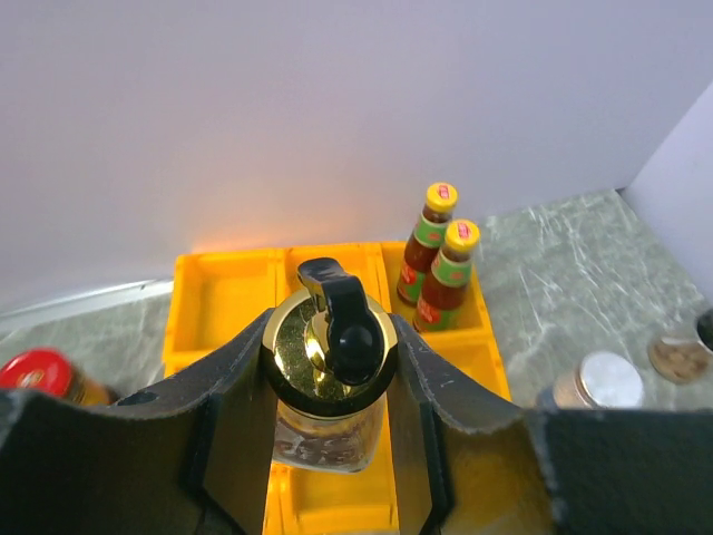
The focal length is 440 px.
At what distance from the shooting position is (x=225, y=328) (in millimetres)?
568

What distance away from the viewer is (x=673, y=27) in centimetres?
48.6

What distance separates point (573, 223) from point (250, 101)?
52.6 cm

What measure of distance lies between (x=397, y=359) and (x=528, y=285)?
0.56 m

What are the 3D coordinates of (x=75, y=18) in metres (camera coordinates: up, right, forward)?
(0.188, -0.209, 0.322)

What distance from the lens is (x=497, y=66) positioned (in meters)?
0.47

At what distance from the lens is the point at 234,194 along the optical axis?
0.52 meters

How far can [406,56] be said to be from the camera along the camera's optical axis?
0.43 meters

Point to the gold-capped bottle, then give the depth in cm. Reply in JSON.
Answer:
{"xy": [330, 346], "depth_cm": 10.4}

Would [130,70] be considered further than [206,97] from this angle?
No

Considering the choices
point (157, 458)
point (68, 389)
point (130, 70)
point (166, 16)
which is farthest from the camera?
point (68, 389)

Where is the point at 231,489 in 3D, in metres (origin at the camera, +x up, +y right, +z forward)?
(-0.042, -0.024, 0.084)

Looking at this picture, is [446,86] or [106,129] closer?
[106,129]

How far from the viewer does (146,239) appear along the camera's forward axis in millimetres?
540

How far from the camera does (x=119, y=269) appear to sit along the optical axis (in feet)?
1.87

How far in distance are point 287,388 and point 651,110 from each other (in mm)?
691

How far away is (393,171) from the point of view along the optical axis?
0.56 m

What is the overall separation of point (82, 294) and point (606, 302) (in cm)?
72.4
